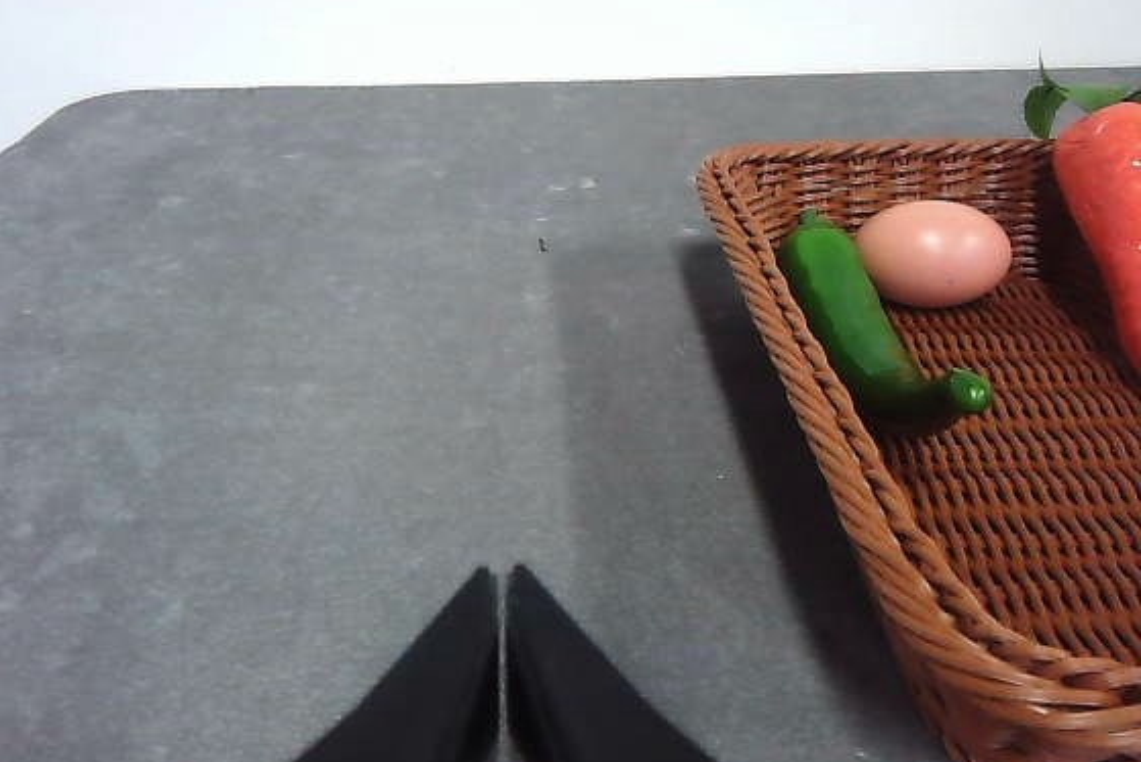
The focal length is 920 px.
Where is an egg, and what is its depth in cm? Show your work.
Pixel: (933, 254)
Edges: (927, 201), (942, 306)
Size in pixels = sqrt((942 - 927)**2 + (306 - 201)**2) = 106 px
Physical size ~ 4.3 cm
Depth = focal length * physical size / size in pixels = 920 * 4.3 / 106 = 37.3 cm
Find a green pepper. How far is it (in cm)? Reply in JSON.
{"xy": [866, 323], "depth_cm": 32.6}
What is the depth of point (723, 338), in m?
0.39
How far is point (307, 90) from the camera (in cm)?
70.1
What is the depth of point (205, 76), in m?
0.69
